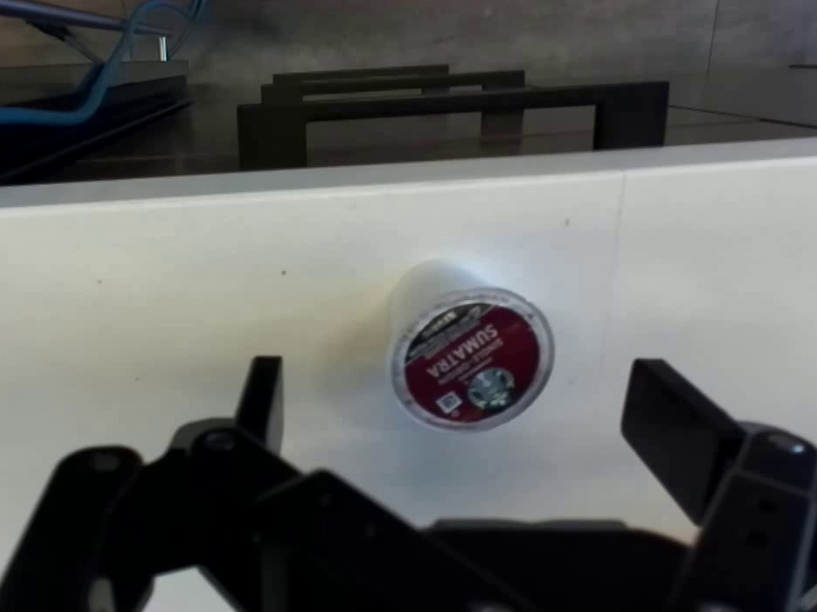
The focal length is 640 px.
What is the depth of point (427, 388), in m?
0.194
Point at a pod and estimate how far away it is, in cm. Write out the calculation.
Position in the image: (473, 357)
Endpoints: (391, 344), (553, 347)
Apparent size = sqrt((553 - 391)^2 + (347 - 344)^2) = 162 px
True size: about 4.8 cm
Distance from the camera = focal length * true size / apparent size = 640 * 4.8 / 162 = 19.0 cm
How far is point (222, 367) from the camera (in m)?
0.236
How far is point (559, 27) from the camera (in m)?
0.969
